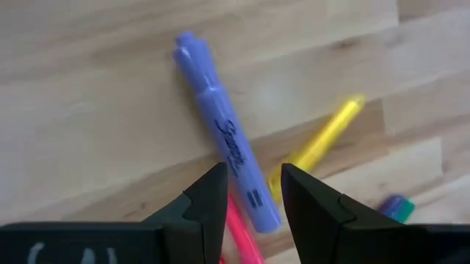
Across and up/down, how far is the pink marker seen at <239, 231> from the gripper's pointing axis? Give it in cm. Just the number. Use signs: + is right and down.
-0.9, 5.5

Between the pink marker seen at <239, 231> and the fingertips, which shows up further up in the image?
the fingertips

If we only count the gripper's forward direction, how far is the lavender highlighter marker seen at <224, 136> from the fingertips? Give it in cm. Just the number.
2.1

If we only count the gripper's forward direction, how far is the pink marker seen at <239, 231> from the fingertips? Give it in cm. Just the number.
2.5

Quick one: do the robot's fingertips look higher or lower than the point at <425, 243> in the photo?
higher

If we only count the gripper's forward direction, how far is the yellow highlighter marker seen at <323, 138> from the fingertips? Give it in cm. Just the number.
4.3

